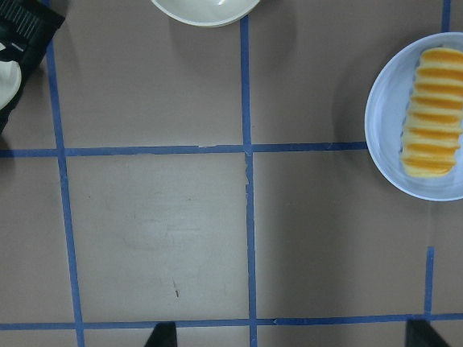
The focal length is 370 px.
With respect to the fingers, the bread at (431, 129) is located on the right.
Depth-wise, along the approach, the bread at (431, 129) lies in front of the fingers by 280 millimetres.
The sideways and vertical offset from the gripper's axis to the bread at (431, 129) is 186 millimetres right and 104 millimetres up.
